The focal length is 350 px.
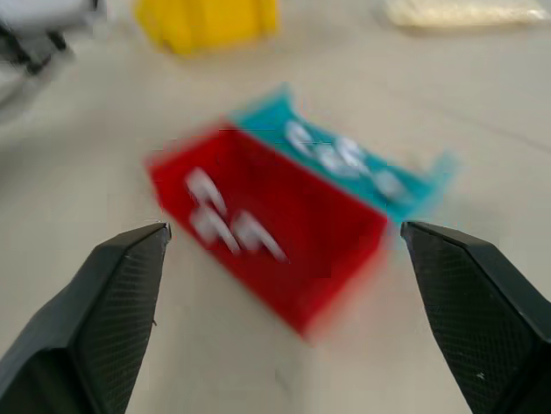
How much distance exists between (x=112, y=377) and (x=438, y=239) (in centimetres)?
7.8

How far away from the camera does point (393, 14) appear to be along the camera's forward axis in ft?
1.69

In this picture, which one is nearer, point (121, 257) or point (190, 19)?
point (121, 257)

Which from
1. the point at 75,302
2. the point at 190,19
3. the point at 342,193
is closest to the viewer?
the point at 75,302

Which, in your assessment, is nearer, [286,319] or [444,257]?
[444,257]

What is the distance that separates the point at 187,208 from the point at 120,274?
0.632ft

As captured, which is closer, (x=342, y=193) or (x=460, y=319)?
(x=460, y=319)

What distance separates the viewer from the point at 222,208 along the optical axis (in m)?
0.26

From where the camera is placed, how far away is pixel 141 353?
0.08 metres

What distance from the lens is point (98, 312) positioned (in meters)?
0.06

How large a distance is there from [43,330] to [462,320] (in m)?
0.08

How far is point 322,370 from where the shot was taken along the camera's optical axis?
18.9 cm

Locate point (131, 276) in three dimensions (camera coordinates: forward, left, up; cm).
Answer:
(7.5, 3.1, -1.5)

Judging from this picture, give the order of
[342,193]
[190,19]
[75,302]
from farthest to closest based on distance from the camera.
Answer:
[190,19] > [342,193] > [75,302]

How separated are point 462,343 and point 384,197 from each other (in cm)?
17.8

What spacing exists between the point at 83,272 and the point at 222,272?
0.594 ft

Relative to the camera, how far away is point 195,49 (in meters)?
0.46

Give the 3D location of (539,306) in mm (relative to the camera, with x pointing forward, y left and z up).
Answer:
(61, -46, -18)

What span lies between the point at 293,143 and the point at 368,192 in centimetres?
7.4

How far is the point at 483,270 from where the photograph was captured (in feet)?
0.22

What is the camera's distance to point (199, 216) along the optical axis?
24.6 centimetres

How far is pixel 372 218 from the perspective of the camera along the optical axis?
7.58 inches

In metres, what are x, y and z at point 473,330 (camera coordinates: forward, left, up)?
(0.070, -0.040, -0.025)
